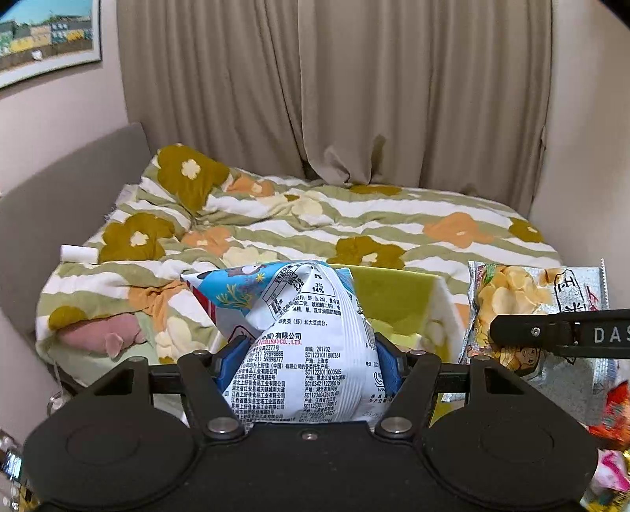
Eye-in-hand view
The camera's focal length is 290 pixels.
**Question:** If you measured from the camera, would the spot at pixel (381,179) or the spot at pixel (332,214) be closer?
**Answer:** the spot at pixel (332,214)

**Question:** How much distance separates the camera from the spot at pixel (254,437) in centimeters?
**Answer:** about 5.7 cm

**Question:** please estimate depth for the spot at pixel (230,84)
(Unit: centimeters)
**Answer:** about 113.1 cm

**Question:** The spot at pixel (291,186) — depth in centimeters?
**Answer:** about 126.8 cm

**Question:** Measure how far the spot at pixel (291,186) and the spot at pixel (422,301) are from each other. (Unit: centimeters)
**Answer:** about 102.1 cm

